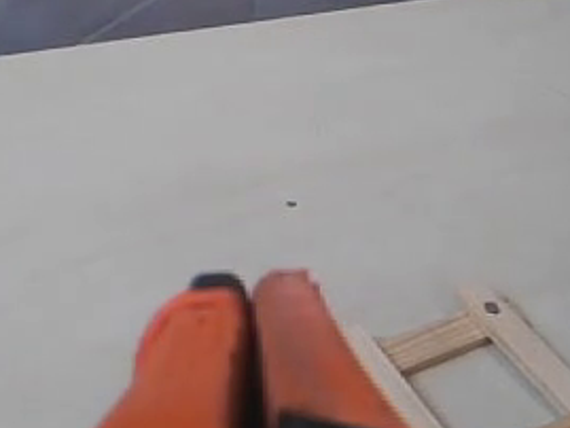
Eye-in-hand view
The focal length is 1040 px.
Measure how far the point at (73, 242) and the point at (109, 357) are from each other. In centimeters, please.
Answer: It's about 8.2 centimeters.
Order the point at (37, 259) and the point at (295, 323) by distance to the camera: which is closest?
Answer: It looks like the point at (295, 323) is nearer.
closer to camera: the point at (130, 117) or the point at (109, 357)?
Answer: Should be the point at (109, 357).
